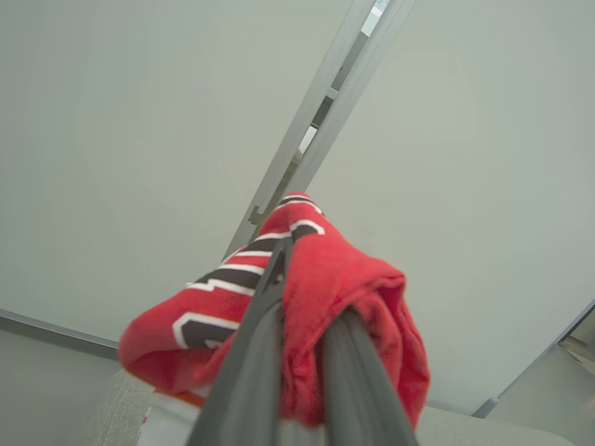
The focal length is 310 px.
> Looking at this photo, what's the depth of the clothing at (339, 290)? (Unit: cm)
7.4 cm
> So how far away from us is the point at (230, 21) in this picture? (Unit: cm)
45.9 cm
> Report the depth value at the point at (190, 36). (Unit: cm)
45.8 cm
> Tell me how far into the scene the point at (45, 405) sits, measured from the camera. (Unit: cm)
53.5 cm
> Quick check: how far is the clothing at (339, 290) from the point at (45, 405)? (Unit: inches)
29.1 in
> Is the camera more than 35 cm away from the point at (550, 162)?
Yes
